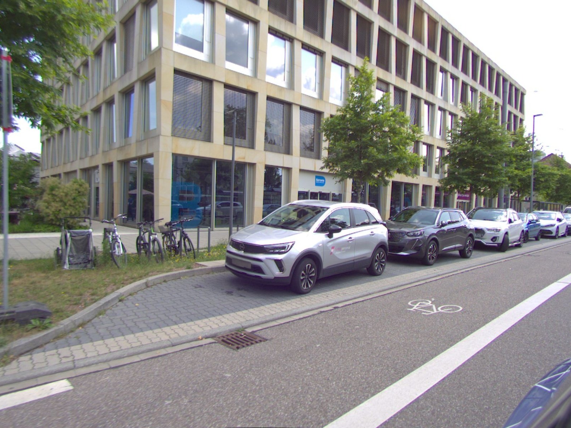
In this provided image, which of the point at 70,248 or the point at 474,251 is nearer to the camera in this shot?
the point at 70,248

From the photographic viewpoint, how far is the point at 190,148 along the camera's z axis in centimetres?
1622

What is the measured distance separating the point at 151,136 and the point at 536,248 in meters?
17.1

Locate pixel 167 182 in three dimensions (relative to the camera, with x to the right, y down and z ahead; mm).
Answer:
(-5290, -1352, 15567)

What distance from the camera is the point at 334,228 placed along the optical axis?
22.1ft

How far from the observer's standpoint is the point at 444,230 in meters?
10.3

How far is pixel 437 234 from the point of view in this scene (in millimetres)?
9978

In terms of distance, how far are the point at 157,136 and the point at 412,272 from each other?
11.9 meters

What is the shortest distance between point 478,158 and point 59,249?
24.6 meters

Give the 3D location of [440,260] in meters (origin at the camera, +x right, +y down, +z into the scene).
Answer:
(4.44, 1.30, 10.58)

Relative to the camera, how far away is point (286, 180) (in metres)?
21.1

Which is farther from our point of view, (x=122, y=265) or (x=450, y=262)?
(x=450, y=262)

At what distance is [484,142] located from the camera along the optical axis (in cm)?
2311

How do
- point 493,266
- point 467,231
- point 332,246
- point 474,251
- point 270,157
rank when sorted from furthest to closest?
point 270,157
point 474,251
point 467,231
point 493,266
point 332,246

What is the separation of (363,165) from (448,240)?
4.80 metres

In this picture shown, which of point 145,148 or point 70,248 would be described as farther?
point 145,148

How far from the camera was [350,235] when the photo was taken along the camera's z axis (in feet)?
23.6

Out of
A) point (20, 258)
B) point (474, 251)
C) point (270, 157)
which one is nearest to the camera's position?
point (20, 258)

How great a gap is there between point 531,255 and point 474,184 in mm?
11827

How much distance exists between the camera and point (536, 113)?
94.0 feet

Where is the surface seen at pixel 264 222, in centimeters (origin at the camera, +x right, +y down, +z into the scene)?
(-44, 17, 735)

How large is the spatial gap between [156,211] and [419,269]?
37.0 feet

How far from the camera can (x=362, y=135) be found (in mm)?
15343
